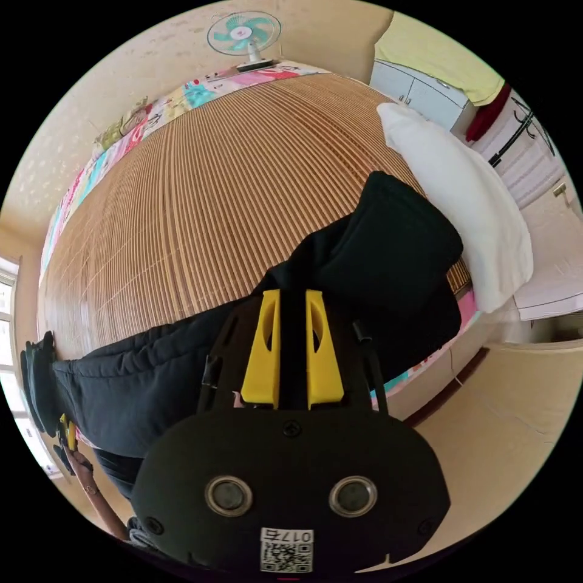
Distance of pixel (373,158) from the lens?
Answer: Around 19.8 cm.
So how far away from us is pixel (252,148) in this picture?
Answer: Somewhere near 21.5 cm.
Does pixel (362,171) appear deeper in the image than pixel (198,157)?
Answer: No.
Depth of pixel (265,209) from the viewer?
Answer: 19.5 cm, roughly.
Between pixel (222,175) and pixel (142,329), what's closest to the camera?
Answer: Pixel (142,329).
